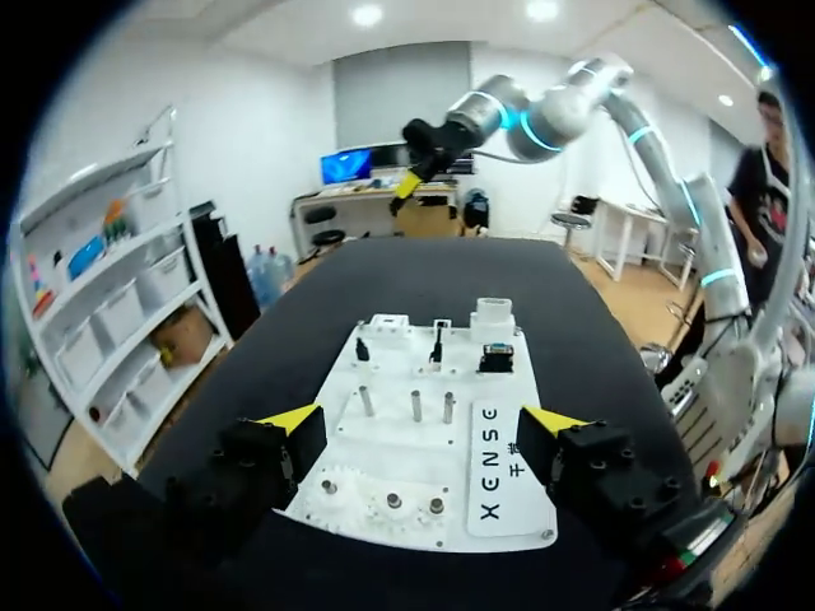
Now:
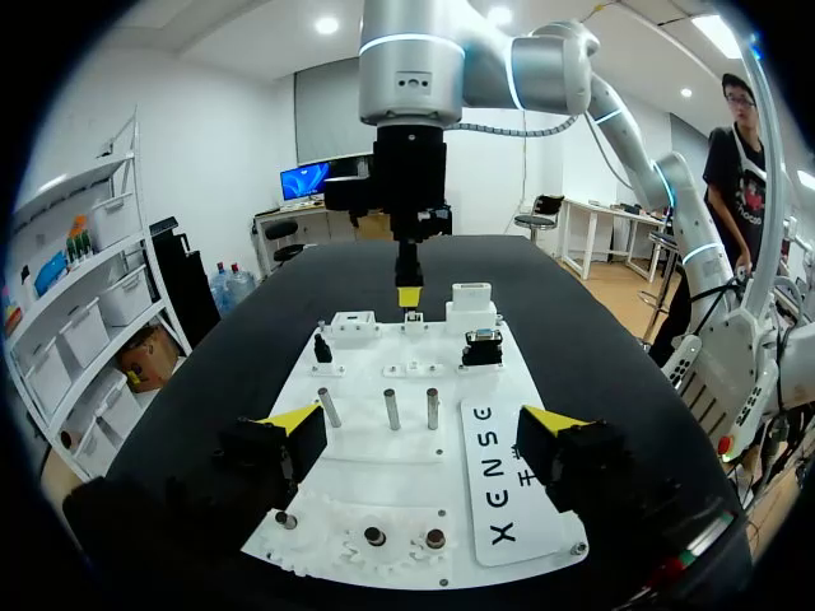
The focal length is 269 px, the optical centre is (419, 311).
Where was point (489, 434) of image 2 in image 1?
[492, 432]
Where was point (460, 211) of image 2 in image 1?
[497, 205]
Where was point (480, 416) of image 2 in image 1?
[487, 416]
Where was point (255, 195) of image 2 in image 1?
[294, 179]
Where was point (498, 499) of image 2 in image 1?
[491, 484]
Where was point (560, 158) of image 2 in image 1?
[599, 160]
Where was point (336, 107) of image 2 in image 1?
[377, 95]
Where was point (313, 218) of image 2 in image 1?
[352, 204]
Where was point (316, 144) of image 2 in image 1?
[357, 130]
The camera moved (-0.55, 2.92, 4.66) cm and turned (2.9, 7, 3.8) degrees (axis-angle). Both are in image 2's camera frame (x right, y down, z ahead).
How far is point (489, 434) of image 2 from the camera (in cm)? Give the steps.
Match in image 1: (492, 432)
Lens distortion: too large to triangulate
Depth by eye ~ 19.2 cm
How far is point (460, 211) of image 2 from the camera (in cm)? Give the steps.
Match in image 1: (497, 205)
Lens distortion: too large to triangulate
Depth by eye ~ 298.1 cm
